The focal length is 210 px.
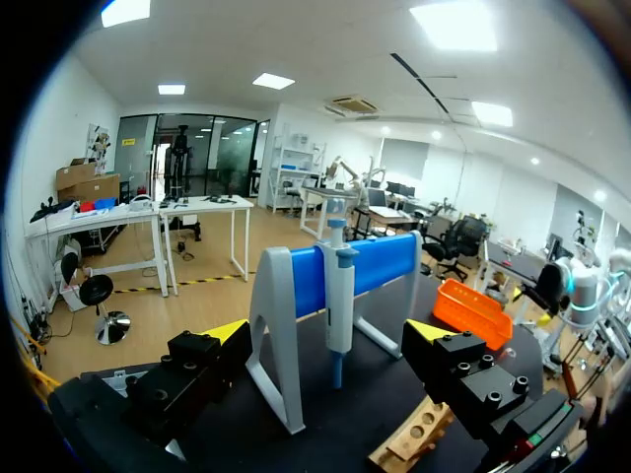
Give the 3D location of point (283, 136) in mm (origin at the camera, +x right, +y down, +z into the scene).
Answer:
(-957, -2488, 4195)

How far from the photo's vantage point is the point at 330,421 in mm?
253

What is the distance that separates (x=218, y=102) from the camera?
3.777m

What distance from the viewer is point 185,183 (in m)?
2.356

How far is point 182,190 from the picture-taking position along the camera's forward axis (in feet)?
7.505

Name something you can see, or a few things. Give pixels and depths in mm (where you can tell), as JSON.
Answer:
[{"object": "pipette", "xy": [338, 305], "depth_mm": 204}, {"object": "rack", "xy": [414, 443]}]

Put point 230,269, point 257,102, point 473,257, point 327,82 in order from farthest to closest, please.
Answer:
point 257,102 > point 473,257 > point 327,82 > point 230,269

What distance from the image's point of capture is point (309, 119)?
14.365 feet

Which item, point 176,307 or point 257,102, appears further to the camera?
point 257,102

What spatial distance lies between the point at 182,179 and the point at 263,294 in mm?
3009

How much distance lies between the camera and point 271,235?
3.177 m

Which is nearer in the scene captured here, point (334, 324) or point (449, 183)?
point (334, 324)

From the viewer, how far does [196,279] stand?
173.8 centimetres

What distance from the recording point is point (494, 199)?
3.572 meters

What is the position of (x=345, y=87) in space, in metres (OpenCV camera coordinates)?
(0.324, -2.639, 2.716)

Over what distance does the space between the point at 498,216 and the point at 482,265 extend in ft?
7.454

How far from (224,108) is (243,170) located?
1.888 metres

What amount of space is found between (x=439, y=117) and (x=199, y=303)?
14.803 ft
